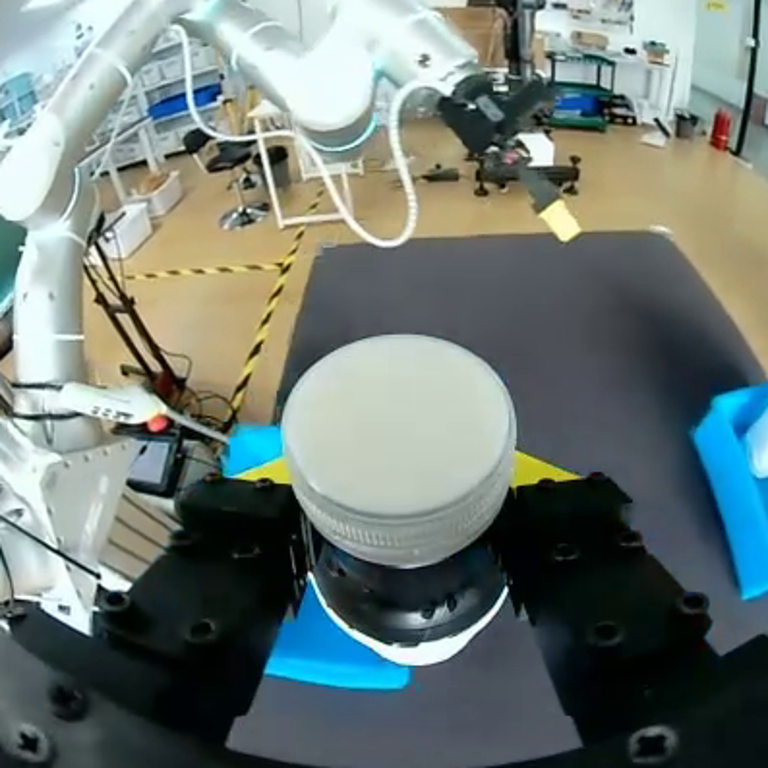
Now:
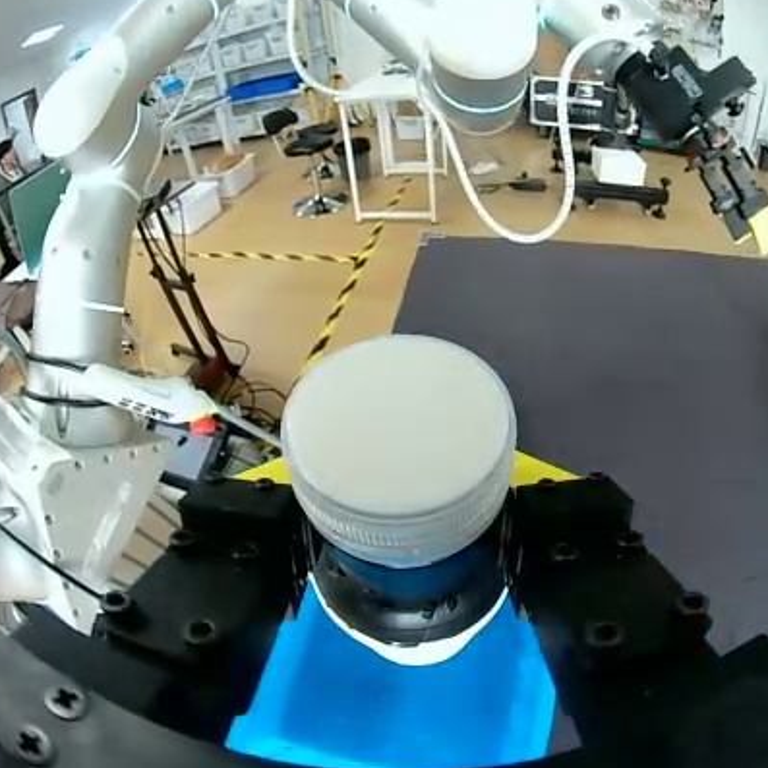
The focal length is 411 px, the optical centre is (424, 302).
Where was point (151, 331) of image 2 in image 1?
[101, 355]
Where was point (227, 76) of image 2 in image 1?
[148, 95]
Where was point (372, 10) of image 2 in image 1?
[252, 68]
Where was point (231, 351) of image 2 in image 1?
[175, 365]
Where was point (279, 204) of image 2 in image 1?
[206, 218]
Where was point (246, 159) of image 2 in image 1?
[171, 177]
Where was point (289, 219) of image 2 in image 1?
[216, 233]
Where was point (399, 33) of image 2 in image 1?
[274, 87]
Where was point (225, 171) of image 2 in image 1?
[152, 191]
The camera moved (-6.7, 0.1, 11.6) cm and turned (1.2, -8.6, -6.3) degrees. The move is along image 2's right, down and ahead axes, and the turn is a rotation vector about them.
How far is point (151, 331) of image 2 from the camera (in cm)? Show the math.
Same point in image 1: (101, 355)
Lens distortion: too large to triangulate
Depth by eye: about 163.0 cm
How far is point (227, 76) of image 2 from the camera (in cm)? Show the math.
Same point in image 1: (148, 95)
Lens distortion: too large to triangulate
Depth by eye: about 349.2 cm
